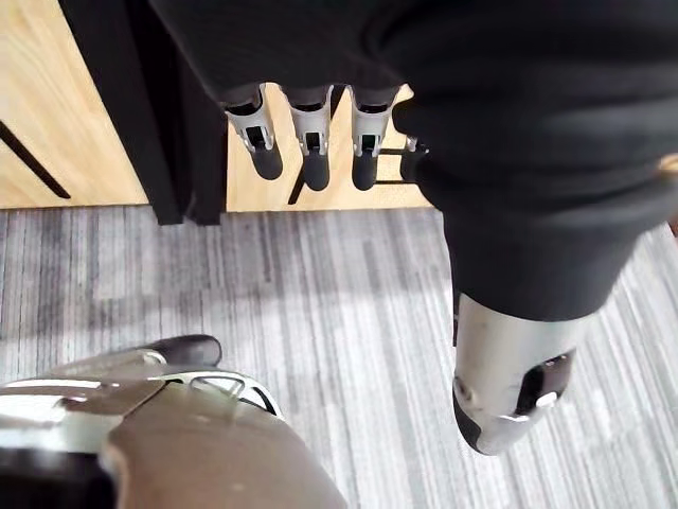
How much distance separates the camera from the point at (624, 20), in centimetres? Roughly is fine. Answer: Estimated at 4 centimetres.
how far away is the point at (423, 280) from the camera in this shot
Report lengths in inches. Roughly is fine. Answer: Depth: 31 inches.
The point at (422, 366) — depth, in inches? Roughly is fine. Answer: Close to 29 inches.
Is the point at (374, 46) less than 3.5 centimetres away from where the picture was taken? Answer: No.
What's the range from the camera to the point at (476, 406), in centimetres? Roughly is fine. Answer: Maybe 10 centimetres.
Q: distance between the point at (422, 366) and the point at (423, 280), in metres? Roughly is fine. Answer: Somewhere around 0.20 metres.
